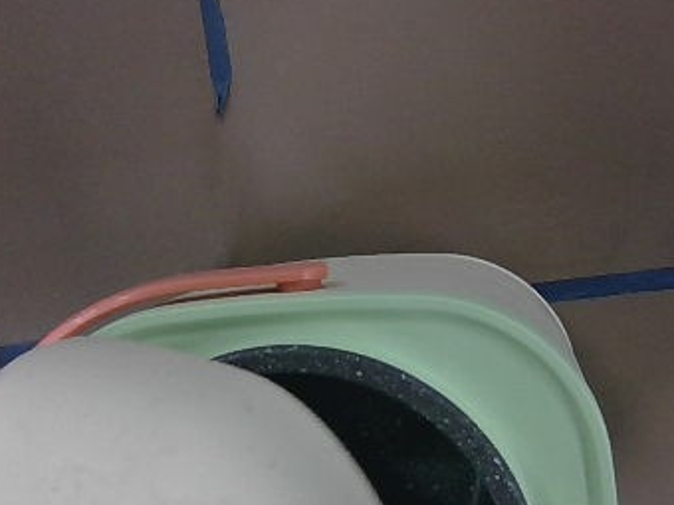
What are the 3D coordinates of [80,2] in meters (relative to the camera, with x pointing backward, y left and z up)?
(-0.447, 0.119, 0.116)

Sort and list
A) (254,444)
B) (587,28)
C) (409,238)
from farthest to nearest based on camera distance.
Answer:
1. (409,238)
2. (587,28)
3. (254,444)

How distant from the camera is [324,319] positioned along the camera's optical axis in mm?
265

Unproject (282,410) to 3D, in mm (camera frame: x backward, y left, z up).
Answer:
(-214, 13, -37)

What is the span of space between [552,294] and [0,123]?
27.5 cm

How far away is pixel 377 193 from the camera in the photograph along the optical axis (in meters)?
0.430

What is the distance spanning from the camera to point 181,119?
44.4cm

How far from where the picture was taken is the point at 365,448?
31.4cm

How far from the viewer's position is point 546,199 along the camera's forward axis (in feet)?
1.363

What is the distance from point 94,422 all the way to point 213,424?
1.31 inches

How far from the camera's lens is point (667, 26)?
39.6 cm

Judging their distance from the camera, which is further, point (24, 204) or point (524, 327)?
point (24, 204)

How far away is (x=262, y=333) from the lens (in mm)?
272

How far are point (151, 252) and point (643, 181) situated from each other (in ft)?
0.767

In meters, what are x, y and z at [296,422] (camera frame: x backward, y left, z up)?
(-0.212, 0.009, -0.039)

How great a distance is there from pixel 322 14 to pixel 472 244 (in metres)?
0.125

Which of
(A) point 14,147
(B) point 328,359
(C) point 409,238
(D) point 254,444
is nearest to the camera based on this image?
(D) point 254,444

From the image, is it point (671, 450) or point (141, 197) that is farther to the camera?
point (141, 197)

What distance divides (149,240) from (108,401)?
23.5cm

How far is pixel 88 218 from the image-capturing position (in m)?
0.460

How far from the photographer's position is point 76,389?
23.3cm

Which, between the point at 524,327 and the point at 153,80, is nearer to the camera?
the point at 524,327

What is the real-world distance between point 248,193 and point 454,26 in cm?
12.3
